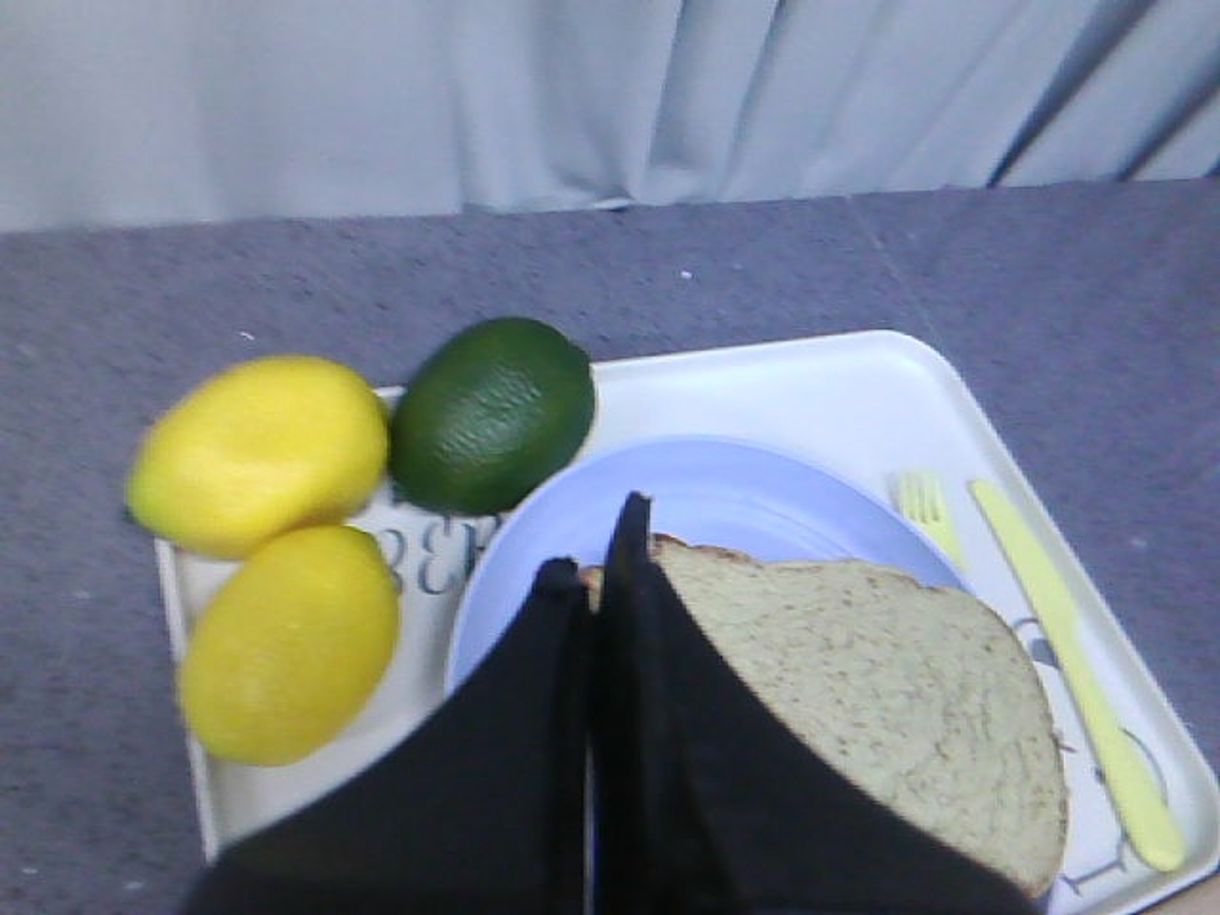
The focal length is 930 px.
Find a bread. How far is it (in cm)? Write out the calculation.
Pixel: (900, 677)
Endpoints: (699, 547), (1067, 793)
Size in pixels = √((1067 - 699)² + (793 - 547)²) = 443 px
Real size ≈ 14.7 cm
Distance = focal length · real size / size in pixels = 930 · 14.7 / 443 = 30.9 cm
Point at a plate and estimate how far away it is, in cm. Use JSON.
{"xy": [748, 496], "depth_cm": 42.5}
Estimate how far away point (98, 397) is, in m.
0.36
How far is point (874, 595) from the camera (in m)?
0.33
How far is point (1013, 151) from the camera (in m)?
0.61
